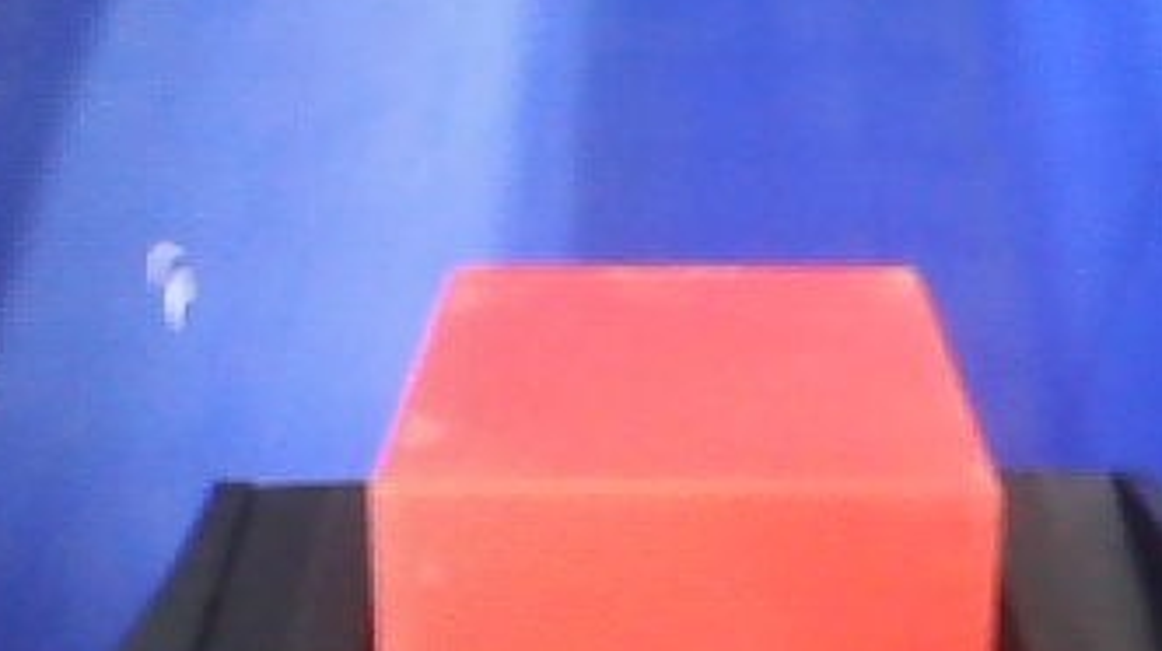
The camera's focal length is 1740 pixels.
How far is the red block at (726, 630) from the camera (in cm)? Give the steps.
Real span ~ 3.3 cm
Edge pixels: (379, 630), (992, 630)
Span in pixels = 992 - 379 = 613 px
Depth = focal length * real span / span in pixels = 1740 * 3.3 / 613 = 9.4 cm
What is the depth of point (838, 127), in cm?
44.9
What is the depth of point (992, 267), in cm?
41.8
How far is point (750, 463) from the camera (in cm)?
9.4
